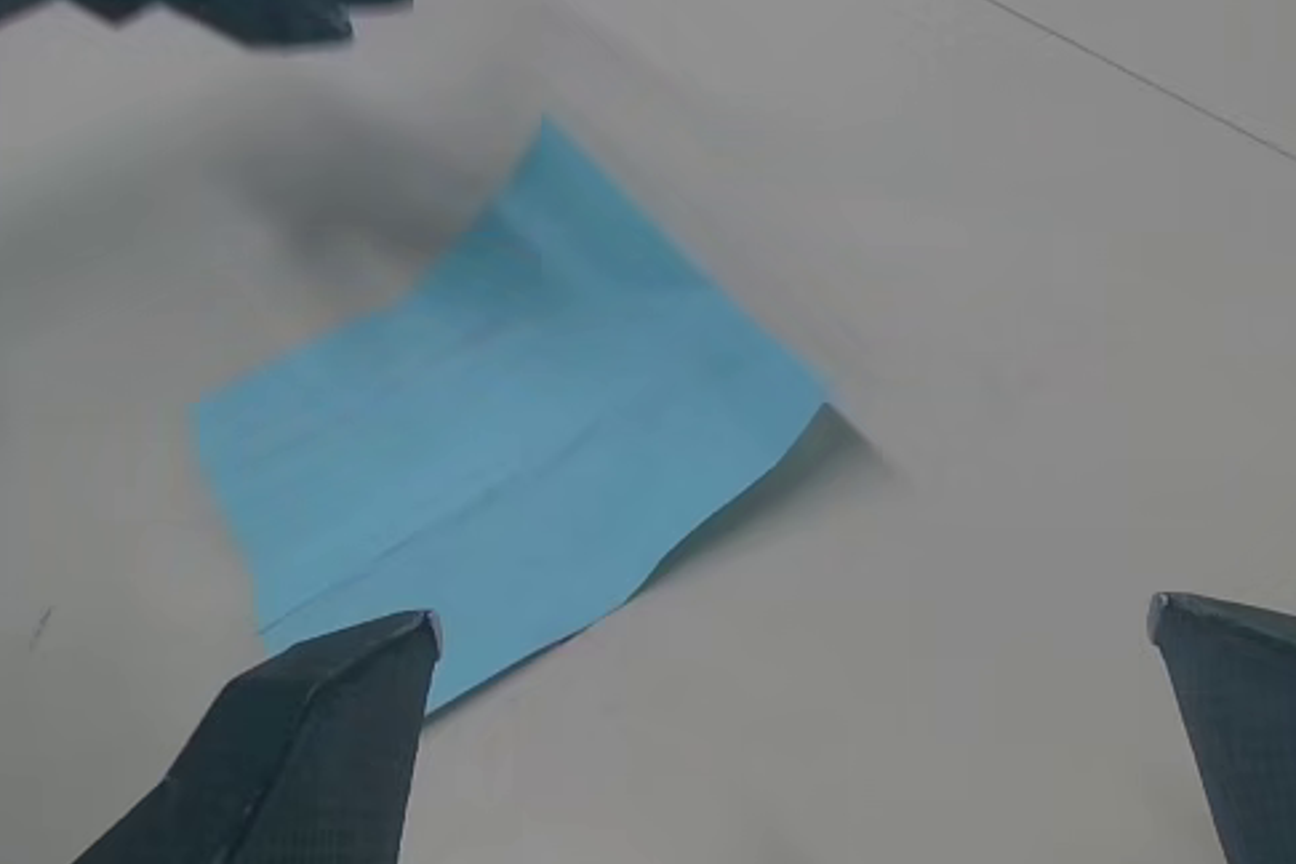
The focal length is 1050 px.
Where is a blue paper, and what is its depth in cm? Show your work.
Location: (489, 452)
Opposite edges: (259, 625), (700, 272)
Size in the image = √((700 − 259)² + (625 − 272)²) = 565 px
Physical size ≈ 13.4 cm
Depth = focal length × physical size / size in the image = 1050 × 13.4 / 565 = 24.9 cm
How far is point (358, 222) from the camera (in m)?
0.31
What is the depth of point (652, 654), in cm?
20.8
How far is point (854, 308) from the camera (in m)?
0.25
